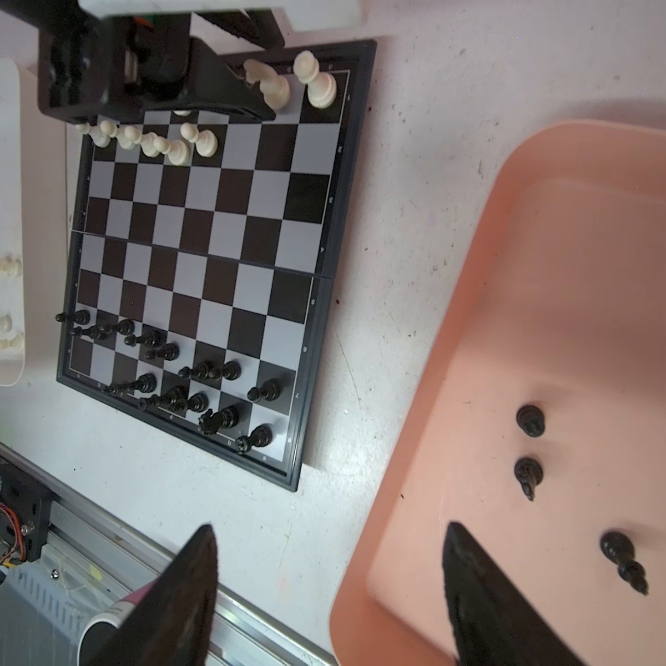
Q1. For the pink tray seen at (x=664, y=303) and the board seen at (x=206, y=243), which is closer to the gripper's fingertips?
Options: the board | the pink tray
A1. the pink tray

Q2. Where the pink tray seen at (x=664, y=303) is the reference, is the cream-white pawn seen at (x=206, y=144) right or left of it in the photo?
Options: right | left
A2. left

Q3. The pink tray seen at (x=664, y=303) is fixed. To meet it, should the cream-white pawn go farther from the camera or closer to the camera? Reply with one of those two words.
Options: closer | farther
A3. closer

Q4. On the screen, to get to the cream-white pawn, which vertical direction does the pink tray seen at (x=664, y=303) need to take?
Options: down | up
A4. up

